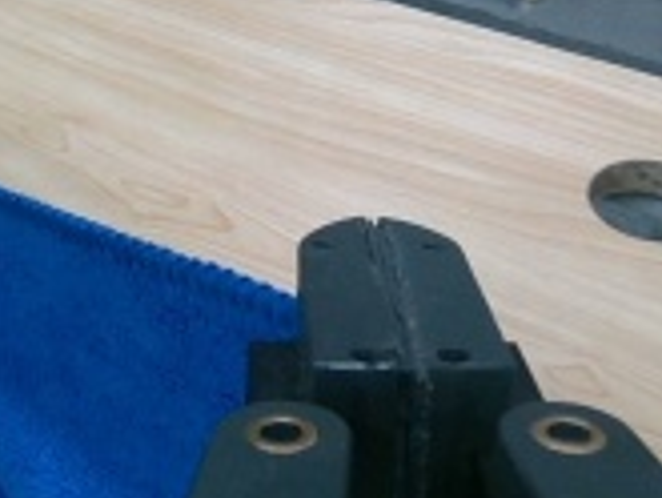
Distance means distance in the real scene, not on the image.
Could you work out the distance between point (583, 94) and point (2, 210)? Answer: 0.306 m
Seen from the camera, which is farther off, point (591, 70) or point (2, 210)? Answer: point (591, 70)
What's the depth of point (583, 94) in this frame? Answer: 0.408 m
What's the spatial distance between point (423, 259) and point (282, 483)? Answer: 0.044 m
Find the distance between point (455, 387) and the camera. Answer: 0.079 m
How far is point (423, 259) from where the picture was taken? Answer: 0.103 m
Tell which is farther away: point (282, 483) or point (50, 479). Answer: point (50, 479)
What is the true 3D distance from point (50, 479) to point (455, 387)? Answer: 0.143 m
